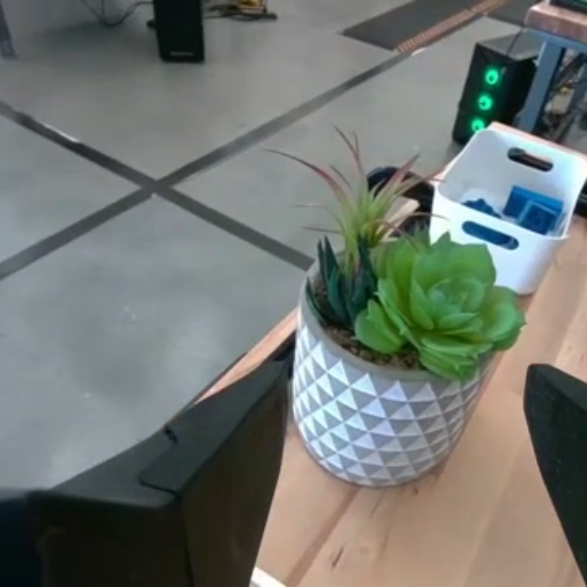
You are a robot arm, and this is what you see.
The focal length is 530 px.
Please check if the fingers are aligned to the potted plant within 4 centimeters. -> no
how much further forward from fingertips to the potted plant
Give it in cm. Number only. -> 17.3
